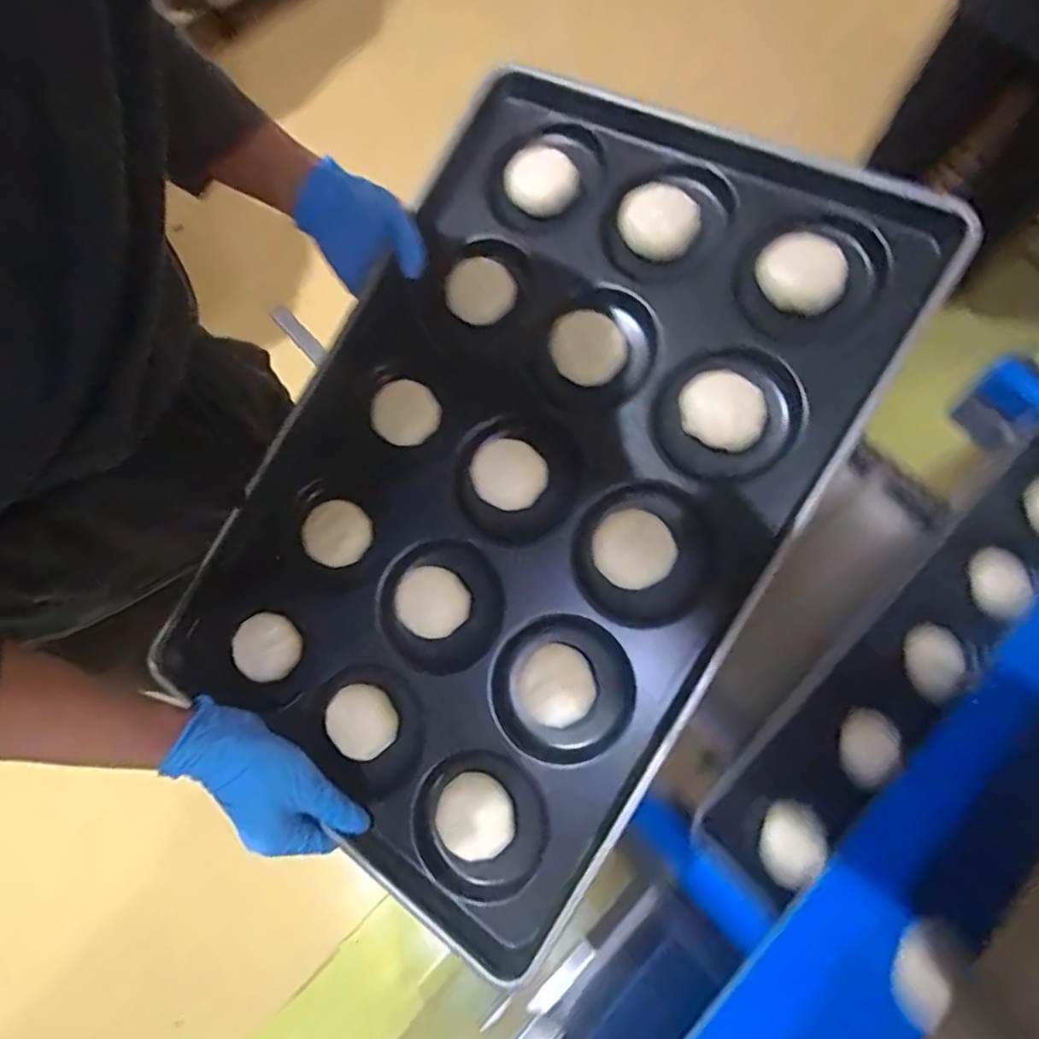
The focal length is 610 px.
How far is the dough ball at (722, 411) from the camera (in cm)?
44.5
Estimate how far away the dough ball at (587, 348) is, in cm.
47.8
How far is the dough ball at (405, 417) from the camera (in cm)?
52.3
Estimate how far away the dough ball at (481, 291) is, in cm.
52.6
